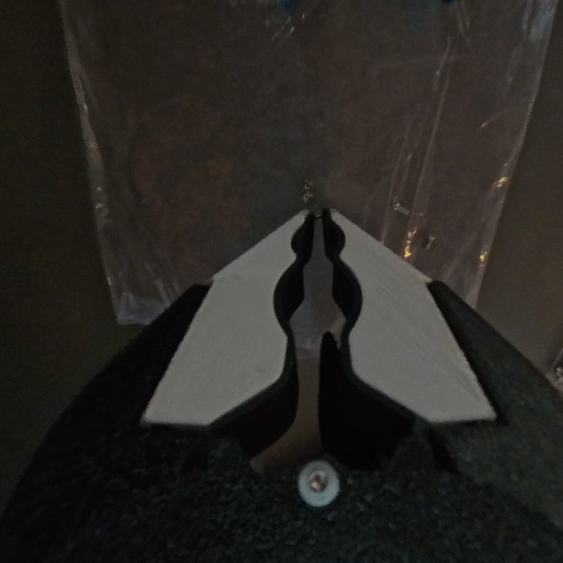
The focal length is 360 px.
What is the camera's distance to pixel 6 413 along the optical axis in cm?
21.2

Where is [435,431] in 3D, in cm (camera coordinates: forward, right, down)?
(6.2, 2.7, 2.5)

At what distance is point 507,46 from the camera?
4.85 inches

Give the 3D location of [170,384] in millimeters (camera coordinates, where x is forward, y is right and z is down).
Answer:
(75, -20, 19)

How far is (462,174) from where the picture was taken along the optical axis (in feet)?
0.482

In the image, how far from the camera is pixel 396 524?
1.92 inches

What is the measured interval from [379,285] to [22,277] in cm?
16.0

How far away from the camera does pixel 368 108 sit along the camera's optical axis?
13.6 centimetres

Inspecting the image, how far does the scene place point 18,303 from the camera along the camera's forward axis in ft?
0.595

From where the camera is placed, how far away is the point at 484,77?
0.129 metres

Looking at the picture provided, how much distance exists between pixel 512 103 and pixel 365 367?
0.133 m

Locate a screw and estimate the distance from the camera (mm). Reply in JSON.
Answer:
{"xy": [308, 194], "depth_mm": 153}

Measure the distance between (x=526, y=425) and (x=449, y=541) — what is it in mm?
26

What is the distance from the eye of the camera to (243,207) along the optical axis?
6.19 inches
